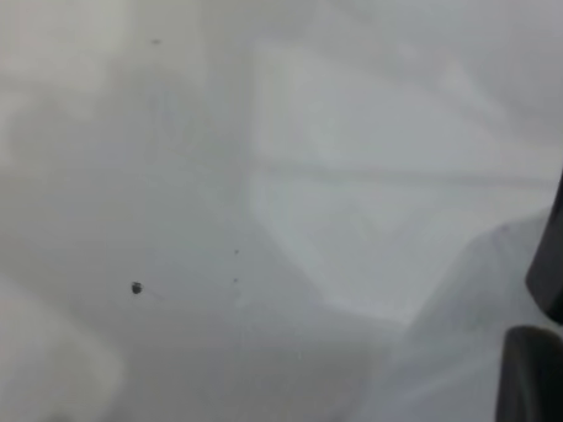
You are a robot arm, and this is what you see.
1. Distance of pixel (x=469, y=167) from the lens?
Approximately 410 mm.
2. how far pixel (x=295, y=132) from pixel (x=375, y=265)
Approximately 73 mm.
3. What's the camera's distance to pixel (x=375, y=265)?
Approximately 353 mm.
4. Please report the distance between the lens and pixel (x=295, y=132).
Approximately 353 mm.
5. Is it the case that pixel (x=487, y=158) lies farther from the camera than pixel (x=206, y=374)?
Yes.
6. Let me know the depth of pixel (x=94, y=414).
Approximately 265 mm.
